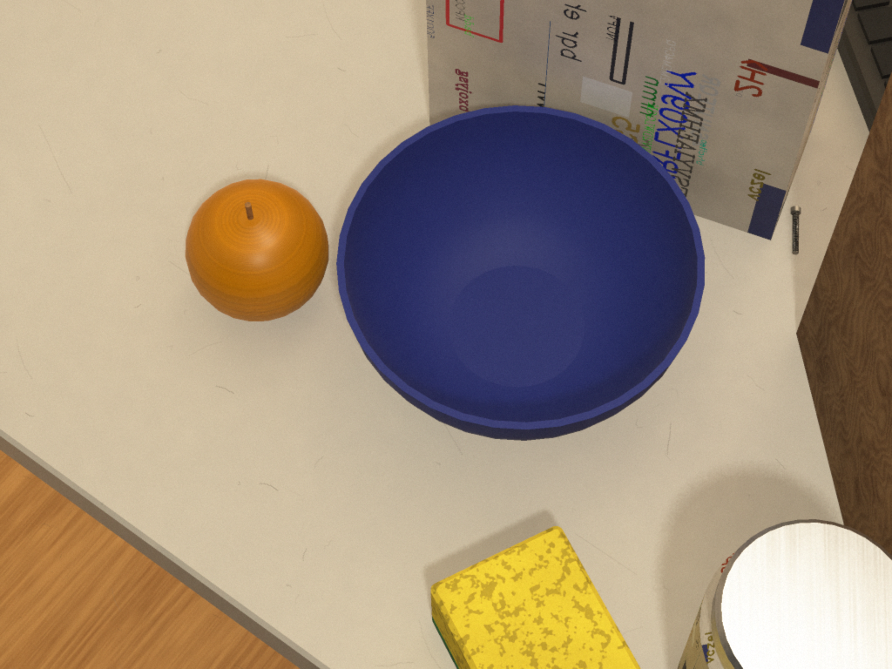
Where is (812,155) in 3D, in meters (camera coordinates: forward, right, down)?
(0.818, 0.164, -0.080)

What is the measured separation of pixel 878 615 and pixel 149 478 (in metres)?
0.305

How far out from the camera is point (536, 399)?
2.493 feet

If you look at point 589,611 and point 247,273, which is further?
point 247,273

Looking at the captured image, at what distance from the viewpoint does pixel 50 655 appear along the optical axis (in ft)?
4.867

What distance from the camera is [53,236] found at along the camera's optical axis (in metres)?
0.803

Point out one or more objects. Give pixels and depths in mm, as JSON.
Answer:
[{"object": "bowl", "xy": [520, 271], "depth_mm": 789}]

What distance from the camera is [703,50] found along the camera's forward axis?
0.700 m

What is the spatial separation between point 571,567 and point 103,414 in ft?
0.692

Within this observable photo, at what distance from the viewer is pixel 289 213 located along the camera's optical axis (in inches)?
29.42

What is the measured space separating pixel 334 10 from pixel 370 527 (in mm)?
257

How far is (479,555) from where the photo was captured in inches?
28.97

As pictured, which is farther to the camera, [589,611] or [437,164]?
[437,164]

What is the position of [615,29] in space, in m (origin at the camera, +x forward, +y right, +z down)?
(0.710, 0.066, -0.118)

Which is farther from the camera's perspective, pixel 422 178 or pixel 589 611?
pixel 422 178

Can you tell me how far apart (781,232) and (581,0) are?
160 mm

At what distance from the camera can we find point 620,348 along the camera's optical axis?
764 mm

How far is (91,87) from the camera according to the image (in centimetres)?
83.7
